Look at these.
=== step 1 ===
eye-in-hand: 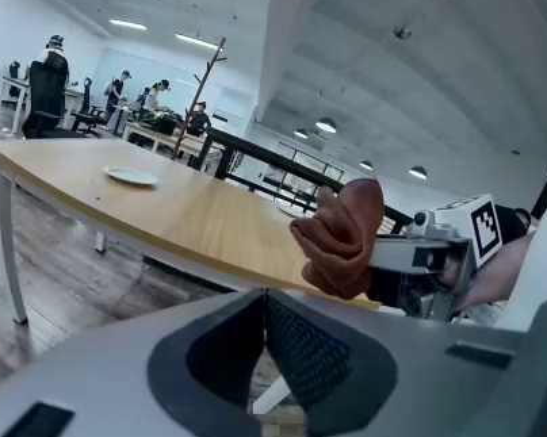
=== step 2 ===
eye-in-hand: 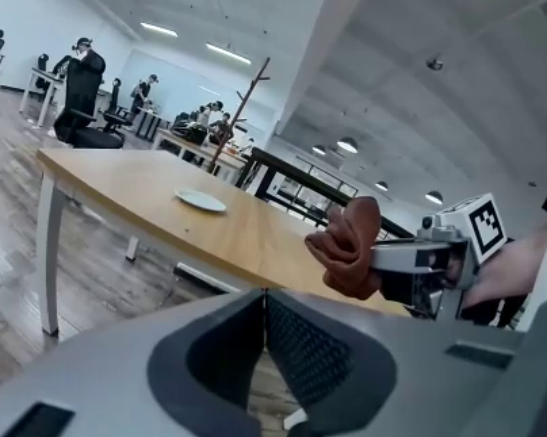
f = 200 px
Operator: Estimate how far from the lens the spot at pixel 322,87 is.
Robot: Roughly 14.5 feet from the viewpoint.
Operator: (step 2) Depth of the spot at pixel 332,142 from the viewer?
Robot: Approximately 19.8 feet.
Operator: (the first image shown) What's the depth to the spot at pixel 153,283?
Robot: Roughly 3.8 feet.
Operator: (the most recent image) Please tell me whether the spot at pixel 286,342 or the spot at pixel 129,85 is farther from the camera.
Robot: The spot at pixel 129,85 sits farther back.
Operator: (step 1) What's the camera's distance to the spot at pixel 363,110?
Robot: About 16.2 feet.
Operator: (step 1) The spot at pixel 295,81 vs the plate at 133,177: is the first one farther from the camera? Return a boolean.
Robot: true
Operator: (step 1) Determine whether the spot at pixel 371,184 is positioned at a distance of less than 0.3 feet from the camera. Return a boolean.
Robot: false
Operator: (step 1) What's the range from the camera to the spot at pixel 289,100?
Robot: I'd say 18.0 feet.
